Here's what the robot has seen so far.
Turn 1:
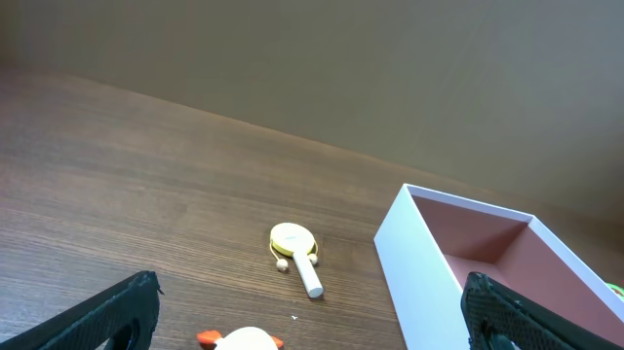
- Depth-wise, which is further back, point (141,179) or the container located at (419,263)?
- Point (141,179).
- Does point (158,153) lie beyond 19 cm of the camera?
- Yes.
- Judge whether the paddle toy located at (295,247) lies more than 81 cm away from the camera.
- No.
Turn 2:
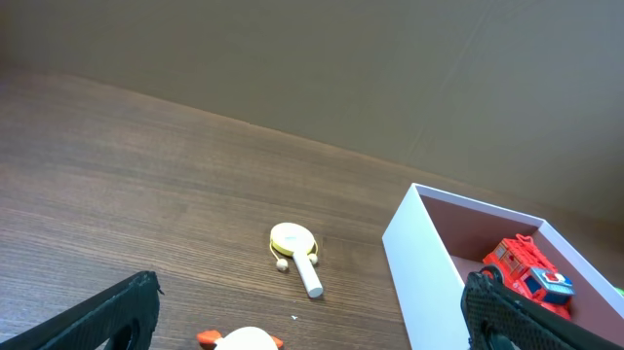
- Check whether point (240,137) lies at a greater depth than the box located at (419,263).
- Yes.
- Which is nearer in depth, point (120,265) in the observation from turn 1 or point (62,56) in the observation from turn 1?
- Point (120,265) in the observation from turn 1.
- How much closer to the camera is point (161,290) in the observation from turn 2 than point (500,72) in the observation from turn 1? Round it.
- 29 cm.
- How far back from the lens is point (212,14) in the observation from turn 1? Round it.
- 50 cm.
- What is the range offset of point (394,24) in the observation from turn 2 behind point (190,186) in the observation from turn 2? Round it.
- 12 cm.
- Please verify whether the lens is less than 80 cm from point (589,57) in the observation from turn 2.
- Yes.
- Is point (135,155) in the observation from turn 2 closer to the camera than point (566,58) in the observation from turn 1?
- Yes.
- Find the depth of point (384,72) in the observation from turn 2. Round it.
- 55 cm.
